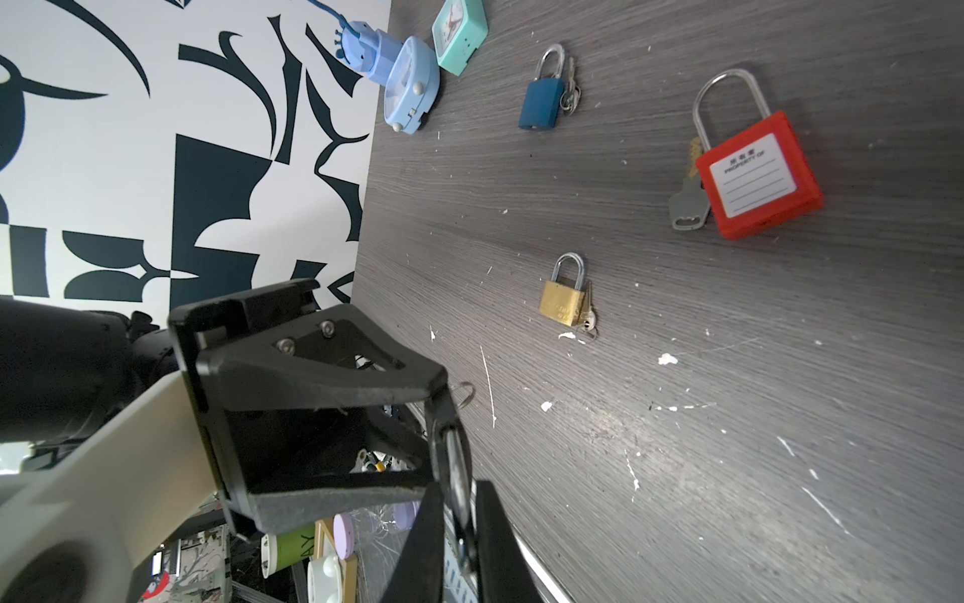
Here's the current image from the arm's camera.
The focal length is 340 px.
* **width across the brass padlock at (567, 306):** 3.4 centimeters
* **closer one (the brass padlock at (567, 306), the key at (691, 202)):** the key
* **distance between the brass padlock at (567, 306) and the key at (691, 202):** 10.2 centimeters
